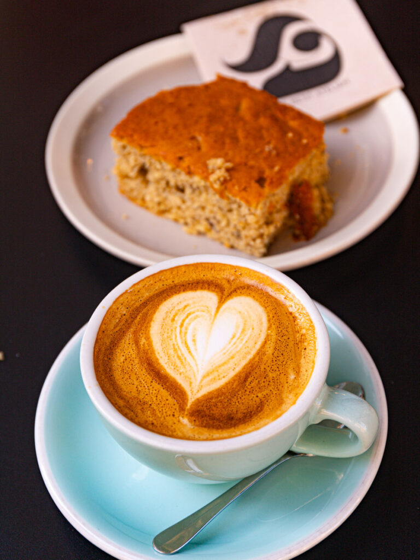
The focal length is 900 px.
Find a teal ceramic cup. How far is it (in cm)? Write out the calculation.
Location: (255, 441)
Edge pixels: (85, 382), (378, 425)
Size in pixels = √((378 - 85)² + (425 - 382)²) = 296 px
Physical size ≈ 10.7 cm
Distance from the camera = focal length · physical size / size in pixels = 900 · 10.7 / 296 = 32.5 cm
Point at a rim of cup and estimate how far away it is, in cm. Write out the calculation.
Location: (204, 444)
Edge pixels: (82, 375), (328, 356)
Size in pixels = √((328 - 82)² + (375 - 356)²) = 247 px
Physical size ≈ 8.9 cm
Distance from the camera = focal length · physical size / size in pixels = 900 · 8.9 / 247 = 32.4 cm
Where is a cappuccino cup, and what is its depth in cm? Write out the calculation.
Location: (216, 371)
Edge pixels: (87, 328), (378, 423)
Size in pixels = √((378 - 87)² + (423 - 328)²) = 306 px
Physical size ≈ 11.4 cm
Distance from the camera = focal length · physical size / size in pixels = 900 · 11.4 / 306 = 33.5 cm
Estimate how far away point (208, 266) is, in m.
0.367
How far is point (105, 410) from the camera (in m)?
0.319
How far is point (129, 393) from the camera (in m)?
0.330
